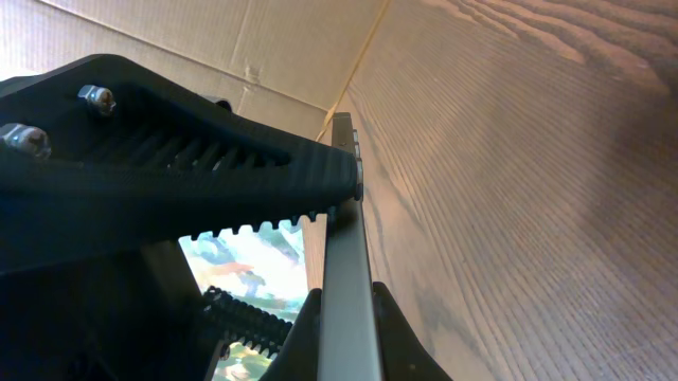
Along the optical axis, what's the offset from the surface at x=32, y=89 to the surface at x=631, y=66 in inches?

5.0 in

Along the optical axis, what's the offset from the surface at x=144, y=255 to the surface at x=208, y=59 in inches?

20.2 in

Along the optical axis, what's the offset from the surface at x=129, y=105 to the surface at x=355, y=89 in inches?

21.4 in

What's the camera depth reading for the surface at x=338, y=259 in inches?

3.1 in

